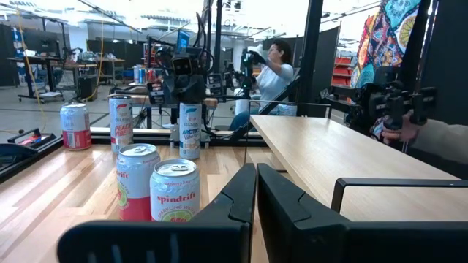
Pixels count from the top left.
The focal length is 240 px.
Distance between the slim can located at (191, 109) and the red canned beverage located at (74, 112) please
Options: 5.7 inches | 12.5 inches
12.5 inches
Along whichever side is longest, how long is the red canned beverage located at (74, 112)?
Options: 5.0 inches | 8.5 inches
5.0 inches
